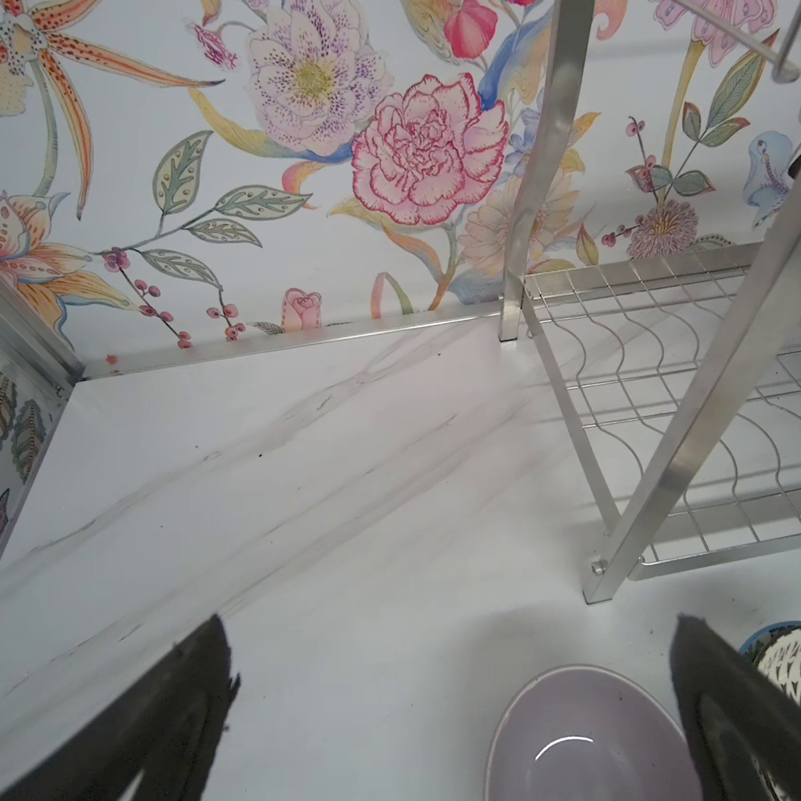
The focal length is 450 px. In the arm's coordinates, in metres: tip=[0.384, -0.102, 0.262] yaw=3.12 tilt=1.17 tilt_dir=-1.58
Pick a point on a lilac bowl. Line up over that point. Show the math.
Lilac bowl: at (587, 735)
Going straight down, the gripper lands at: (461, 753)
Error right in the picture: about 0.080 m
Error up in the picture: about 0.007 m
Picture right, in the arm's axes = (cos(yaw), sin(yaw)) = (cos(3.12), sin(3.12)) = (-1.000, 0.022)
Picture up, in the arm's axes = (-sin(yaw), cos(yaw)) = (-0.022, -1.000)
Move = error right * picture right + error up * picture up = 0.080 * (-1.000, 0.022) + 0.007 * (-0.022, -1.000) = (-0.080, -0.005) m
New position = tip + move = (0.384, -0.102) + (-0.080, -0.005) = (0.304, -0.107) m
Length of the move = sqrt((-0.080)^2 + (-0.005)^2) = 0.080 m
Lined up to begin with (within 0.02 m)? 0.080 >= 0.02, so no
